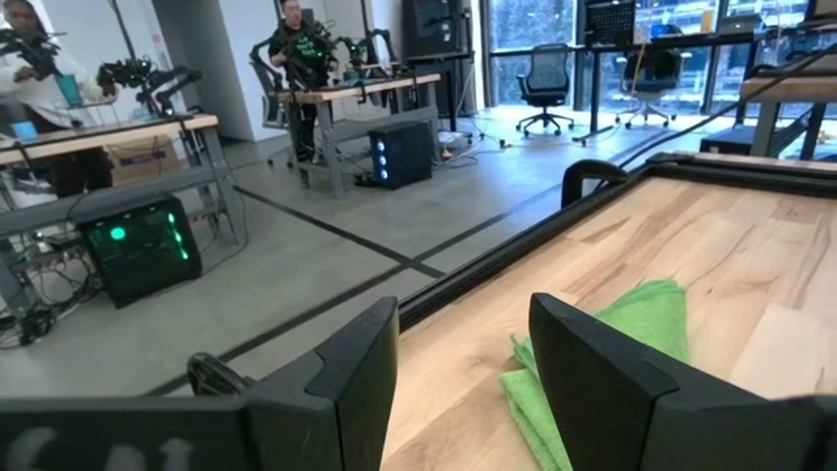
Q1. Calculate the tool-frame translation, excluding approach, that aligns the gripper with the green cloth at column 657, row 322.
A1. The gripper should go 16.4 cm to the right and 11.0 cm down.

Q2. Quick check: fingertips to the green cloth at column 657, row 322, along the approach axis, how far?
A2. Close to 17.8 cm.

